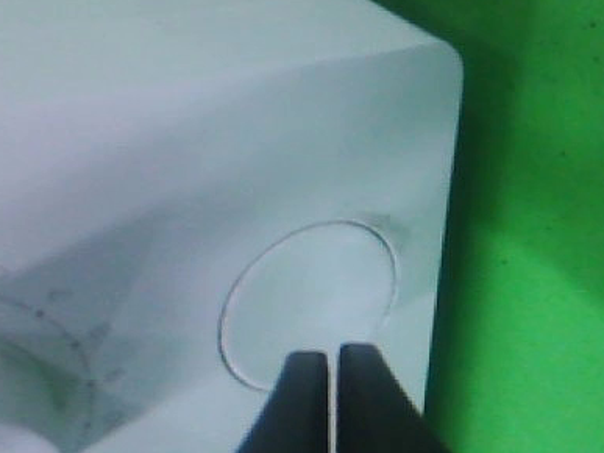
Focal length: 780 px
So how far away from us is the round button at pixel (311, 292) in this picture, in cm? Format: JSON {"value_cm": 13.4}
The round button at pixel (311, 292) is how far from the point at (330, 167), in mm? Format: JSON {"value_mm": 24}
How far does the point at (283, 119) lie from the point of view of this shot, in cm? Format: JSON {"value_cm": 11.5}
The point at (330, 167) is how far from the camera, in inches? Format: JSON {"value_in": 4.9}
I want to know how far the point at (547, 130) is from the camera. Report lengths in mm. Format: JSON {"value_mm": 137}
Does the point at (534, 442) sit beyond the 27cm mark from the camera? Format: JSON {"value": false}
